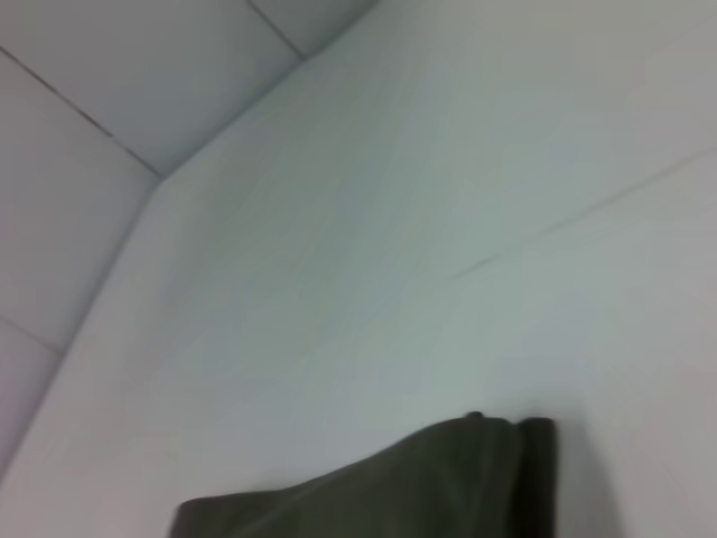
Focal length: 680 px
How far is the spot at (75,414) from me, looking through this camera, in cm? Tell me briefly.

From where the picture was taken, the spot at (75,414) is about 77.7 cm away.

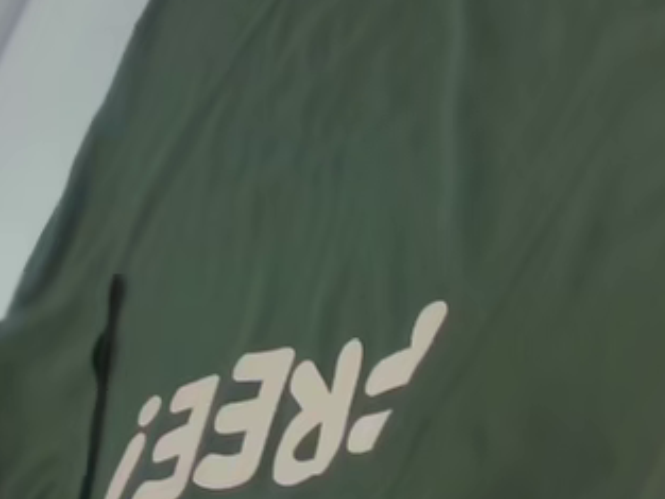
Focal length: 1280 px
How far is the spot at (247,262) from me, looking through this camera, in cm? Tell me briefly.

From where the picture was taken, the spot at (247,262) is about 50.8 cm away.

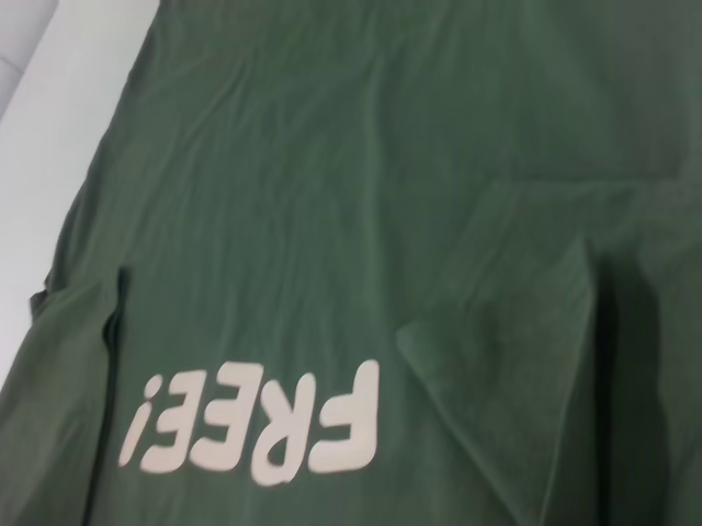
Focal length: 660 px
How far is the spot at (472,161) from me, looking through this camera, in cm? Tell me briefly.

From where the picture was taken, the spot at (472,161) is about 31.1 cm away.

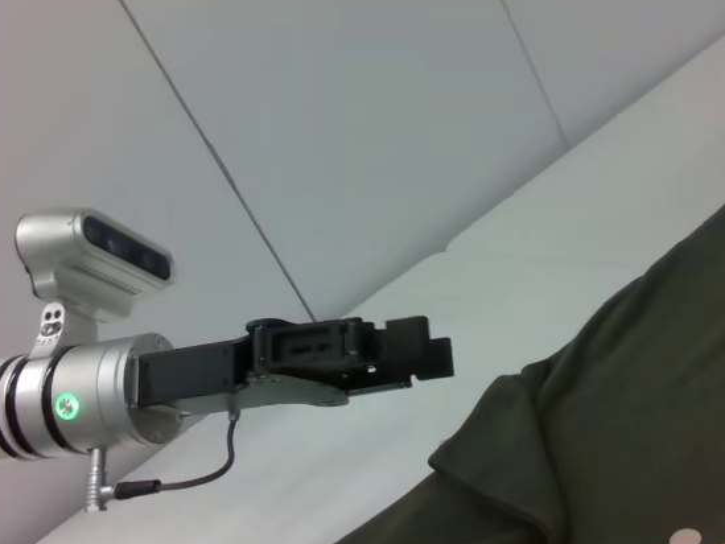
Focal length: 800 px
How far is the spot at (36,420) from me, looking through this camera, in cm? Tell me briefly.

From where the picture was taken, the spot at (36,420) is about 39.3 cm away.

